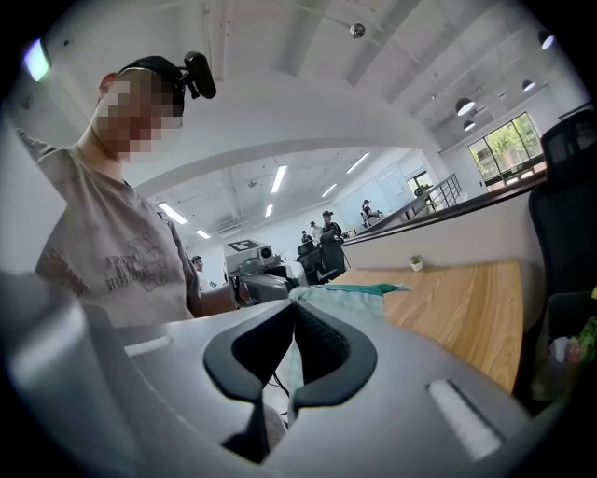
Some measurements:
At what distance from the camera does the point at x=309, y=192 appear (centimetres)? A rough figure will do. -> Close to 634cm.
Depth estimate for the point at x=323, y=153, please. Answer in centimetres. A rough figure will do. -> About 442cm.
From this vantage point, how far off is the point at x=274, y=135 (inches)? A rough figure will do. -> Depth: 49in.
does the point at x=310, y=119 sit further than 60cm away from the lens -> yes
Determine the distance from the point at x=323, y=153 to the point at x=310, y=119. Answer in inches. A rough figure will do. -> About 130in apart.
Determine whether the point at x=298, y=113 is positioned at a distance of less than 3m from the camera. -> yes
